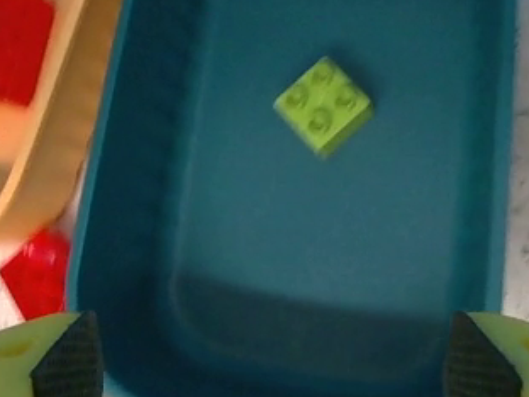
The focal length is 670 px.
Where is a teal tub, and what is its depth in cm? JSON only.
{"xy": [211, 265], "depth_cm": 31.4}
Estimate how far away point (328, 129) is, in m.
0.30
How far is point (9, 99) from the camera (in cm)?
35.1
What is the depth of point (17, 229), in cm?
30.9
